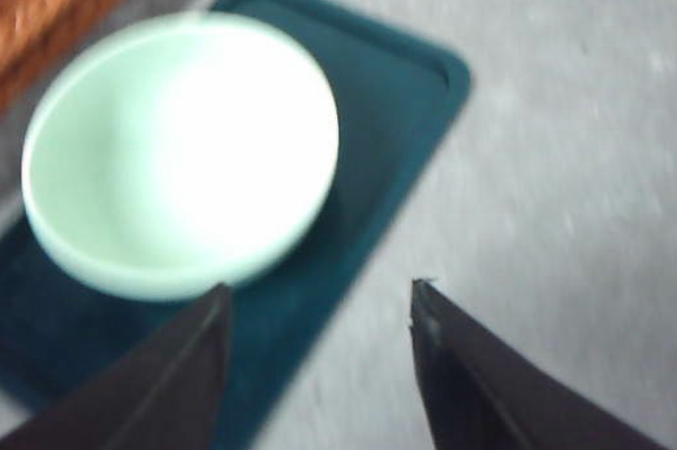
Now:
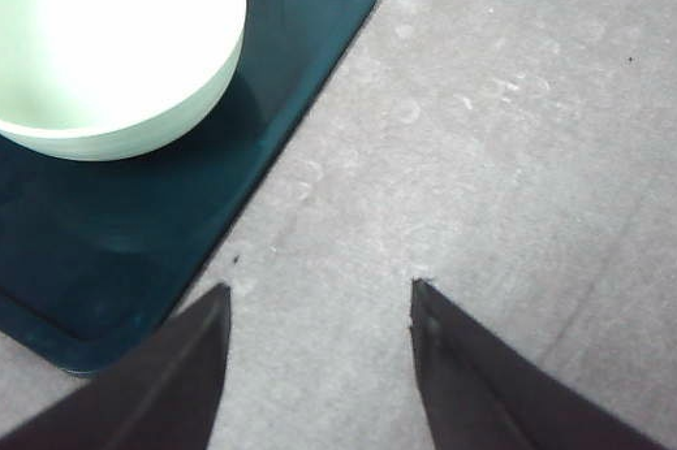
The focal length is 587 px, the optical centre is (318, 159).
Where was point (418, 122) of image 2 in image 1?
[514, 246]
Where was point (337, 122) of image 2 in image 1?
[425, 242]
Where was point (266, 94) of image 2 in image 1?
[350, 205]
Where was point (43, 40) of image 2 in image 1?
[127, 149]
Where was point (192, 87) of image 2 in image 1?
[282, 238]
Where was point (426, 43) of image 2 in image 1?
[523, 150]
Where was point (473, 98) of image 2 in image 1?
[575, 219]
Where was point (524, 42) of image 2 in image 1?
[632, 152]
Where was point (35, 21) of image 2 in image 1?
[120, 130]
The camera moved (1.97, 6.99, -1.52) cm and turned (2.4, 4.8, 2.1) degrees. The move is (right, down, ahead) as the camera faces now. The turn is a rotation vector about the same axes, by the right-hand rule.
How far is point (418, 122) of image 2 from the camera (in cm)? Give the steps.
Same point in image 1: (514, 246)
Lens distortion: small
Corrected for the turn = (514, 246) rotated by (-2.4, -4.8, -2.1) degrees = (465, 263)
Disparity in y = 263 − 122 = 141 px
Pixels from centre = 263 − 159 = 104 px
Depth = (focal length × move down − pixels from centre × move ahead) ÷ disparity = (587 × 6.99 − 104 × (-1.52)) ÷ 141 = (4103.13 − (-158.08)) ÷ 141 = 4261.21 ÷ 141 = 30.2 cm
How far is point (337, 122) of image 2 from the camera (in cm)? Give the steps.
Same point in image 1: (425, 242)
Lens distortion: small
Corrected for the turn = (425, 242) rotated by (-2.4, -4.8, -2.1) degrees = (379, 263)
Disparity in y = 263 − 122 = 141 px
Pixels from centre = 263 − 159 = 104 px
Depth = (focal length × move down − pixels from centre × move ahead) ÷ disparity = (587 × 6.99 − 104 × (-1.52)) ÷ 141 = (4103.13 − (-158.08)) ÷ 141 = 4261.21 ÷ 141 = 30.2 cm
